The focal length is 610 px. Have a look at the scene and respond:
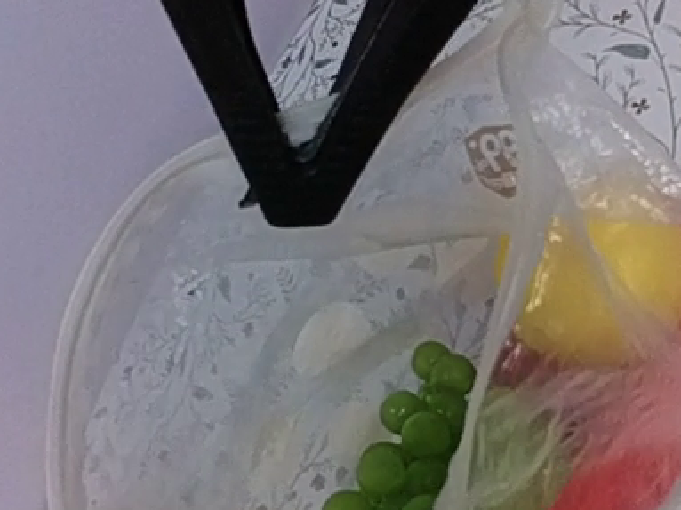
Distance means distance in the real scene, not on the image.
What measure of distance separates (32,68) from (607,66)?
498 millimetres

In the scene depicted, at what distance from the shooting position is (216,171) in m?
0.135

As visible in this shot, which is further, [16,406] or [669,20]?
[16,406]

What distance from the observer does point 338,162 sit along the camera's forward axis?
0.406 feet

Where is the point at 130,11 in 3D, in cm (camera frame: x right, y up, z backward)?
(-21.7, 24.7, -56.3)

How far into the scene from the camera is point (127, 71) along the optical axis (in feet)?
1.891

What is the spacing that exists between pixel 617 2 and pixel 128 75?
1.508ft

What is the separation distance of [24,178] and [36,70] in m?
0.104

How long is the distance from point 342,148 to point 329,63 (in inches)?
19.62

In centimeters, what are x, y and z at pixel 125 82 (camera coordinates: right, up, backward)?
(-22.1, 17.5, -57.8)

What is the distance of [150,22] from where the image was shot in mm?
580

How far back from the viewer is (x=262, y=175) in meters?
0.124

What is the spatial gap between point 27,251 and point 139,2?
0.273m

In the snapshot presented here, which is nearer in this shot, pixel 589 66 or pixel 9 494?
pixel 589 66

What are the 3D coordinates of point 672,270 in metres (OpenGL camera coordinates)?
(0.111, -0.005, -0.182)

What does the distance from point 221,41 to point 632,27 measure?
373 mm

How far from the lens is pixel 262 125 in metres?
0.116

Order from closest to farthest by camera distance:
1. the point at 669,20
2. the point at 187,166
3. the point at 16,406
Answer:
1. the point at 187,166
2. the point at 669,20
3. the point at 16,406

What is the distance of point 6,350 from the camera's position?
0.546 metres

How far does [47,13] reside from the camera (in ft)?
1.673

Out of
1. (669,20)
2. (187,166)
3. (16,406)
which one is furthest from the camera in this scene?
(16,406)

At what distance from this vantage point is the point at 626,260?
0.180 m

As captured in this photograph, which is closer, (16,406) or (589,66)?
(589,66)
